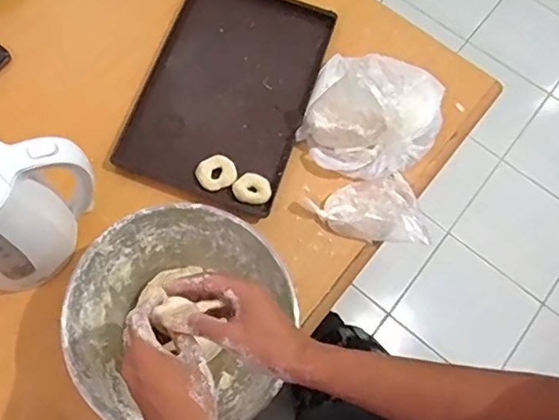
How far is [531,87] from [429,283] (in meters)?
0.741

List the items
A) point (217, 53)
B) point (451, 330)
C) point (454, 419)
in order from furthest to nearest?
point (451, 330)
point (217, 53)
point (454, 419)

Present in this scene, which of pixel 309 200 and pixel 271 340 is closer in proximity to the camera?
pixel 271 340

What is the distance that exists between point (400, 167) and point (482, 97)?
7.42 inches

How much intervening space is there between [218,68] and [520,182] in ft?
3.860

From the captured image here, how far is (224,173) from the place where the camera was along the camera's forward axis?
30.38 inches

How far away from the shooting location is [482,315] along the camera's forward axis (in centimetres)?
157.9

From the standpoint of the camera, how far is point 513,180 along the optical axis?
5.567 ft

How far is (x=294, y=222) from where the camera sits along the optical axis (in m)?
0.778

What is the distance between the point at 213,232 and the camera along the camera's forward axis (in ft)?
2.285

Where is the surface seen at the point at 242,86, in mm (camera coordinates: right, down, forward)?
(-57, -191, 829)

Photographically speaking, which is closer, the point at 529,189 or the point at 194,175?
the point at 194,175

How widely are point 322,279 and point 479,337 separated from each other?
964 mm

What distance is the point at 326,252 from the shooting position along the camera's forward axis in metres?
0.772

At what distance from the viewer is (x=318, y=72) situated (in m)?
0.859

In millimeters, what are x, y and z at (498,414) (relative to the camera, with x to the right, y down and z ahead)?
(159, 150, 439)

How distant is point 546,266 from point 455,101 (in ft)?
3.569

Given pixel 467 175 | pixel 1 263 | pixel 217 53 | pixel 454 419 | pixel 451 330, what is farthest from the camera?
pixel 467 175

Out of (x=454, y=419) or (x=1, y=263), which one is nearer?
(x=454, y=419)

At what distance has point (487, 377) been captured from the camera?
45.0cm

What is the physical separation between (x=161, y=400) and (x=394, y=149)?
1.620ft

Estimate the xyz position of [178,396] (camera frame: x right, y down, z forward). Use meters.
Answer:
(-0.086, 0.156, 0.459)

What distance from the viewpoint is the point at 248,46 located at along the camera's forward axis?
2.770 feet
